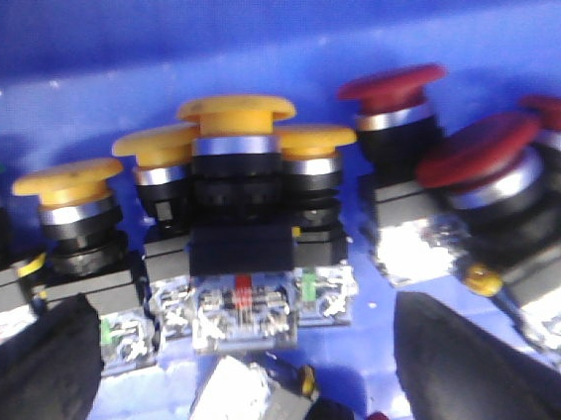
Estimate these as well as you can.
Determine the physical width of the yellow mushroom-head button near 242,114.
~1.2cm
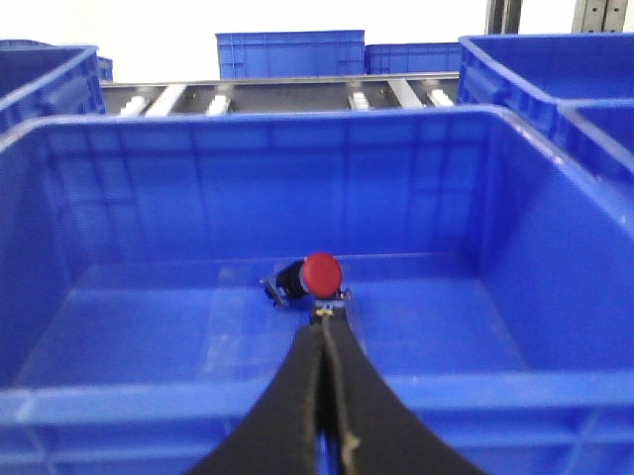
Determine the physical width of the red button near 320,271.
~3.4cm
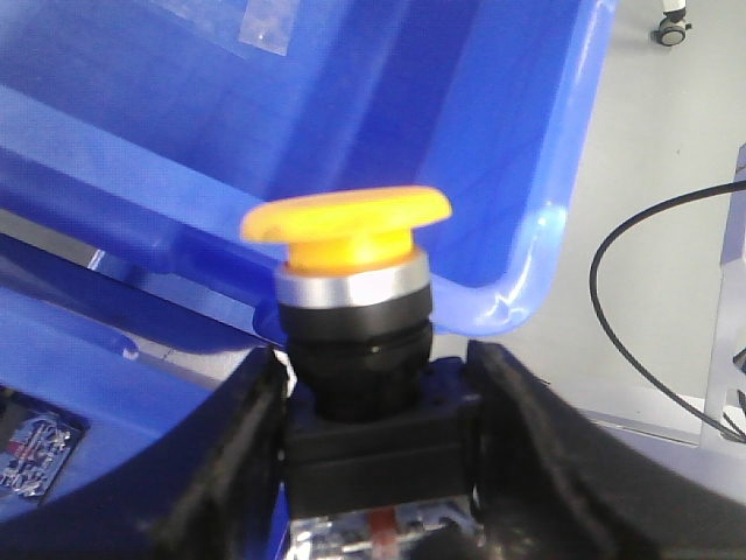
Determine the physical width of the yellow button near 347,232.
~1.5cm
